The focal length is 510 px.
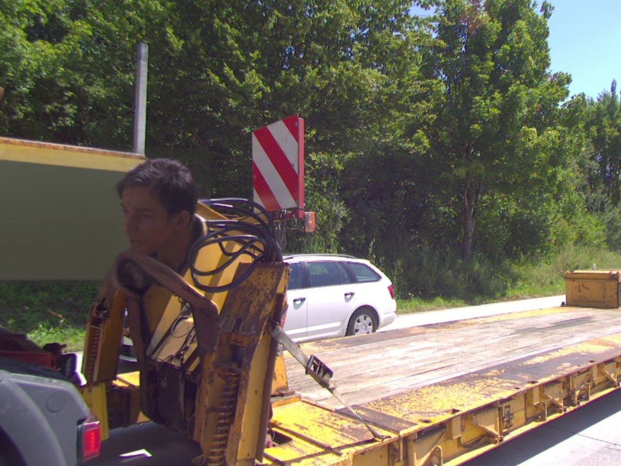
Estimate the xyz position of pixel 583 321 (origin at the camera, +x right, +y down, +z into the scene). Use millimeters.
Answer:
(3727, 1156, 6641)

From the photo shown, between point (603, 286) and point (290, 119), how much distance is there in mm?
8540

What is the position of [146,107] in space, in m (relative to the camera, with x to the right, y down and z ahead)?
(-0.77, -0.57, 2.51)

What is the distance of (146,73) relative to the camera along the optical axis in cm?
250

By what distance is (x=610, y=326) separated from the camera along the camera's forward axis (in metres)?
6.15

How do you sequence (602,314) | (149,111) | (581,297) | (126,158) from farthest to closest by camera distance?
1. (581,297)
2. (602,314)
3. (149,111)
4. (126,158)

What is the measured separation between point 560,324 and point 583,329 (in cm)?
49

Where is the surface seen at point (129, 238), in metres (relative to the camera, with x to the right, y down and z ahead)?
(-0.68, 0.02, 2.01)

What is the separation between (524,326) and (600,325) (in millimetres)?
1033

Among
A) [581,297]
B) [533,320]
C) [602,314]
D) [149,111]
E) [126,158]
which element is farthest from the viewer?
[581,297]

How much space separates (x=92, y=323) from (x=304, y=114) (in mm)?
2752

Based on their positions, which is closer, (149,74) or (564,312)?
(149,74)

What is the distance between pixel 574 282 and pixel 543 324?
3659mm

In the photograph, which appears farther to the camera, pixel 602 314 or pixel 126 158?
pixel 602 314

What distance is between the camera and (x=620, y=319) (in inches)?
264

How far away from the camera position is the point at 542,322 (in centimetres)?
654

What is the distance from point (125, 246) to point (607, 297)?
30.1ft

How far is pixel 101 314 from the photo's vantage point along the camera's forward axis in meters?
4.05

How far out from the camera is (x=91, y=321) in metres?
4.22

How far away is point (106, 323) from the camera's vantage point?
3940 millimetres

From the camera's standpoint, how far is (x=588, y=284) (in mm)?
9123

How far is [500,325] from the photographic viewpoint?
6395mm

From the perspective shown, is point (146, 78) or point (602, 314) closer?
point (146, 78)
